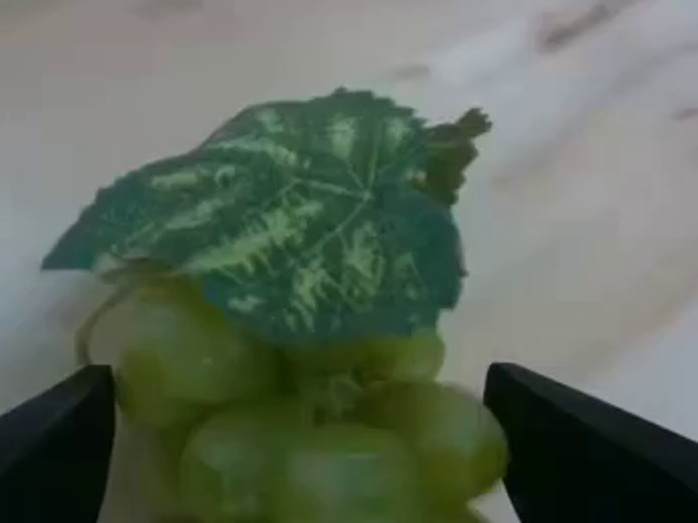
the surface at (153, 403) or the surface at (442, 25) in front ... the surface at (153, 403)
the surface at (514, 123) distance from viewpoint ... 17.7cm
deeper of the surface at (548, 83) and the surface at (69, 203) ... the surface at (548, 83)
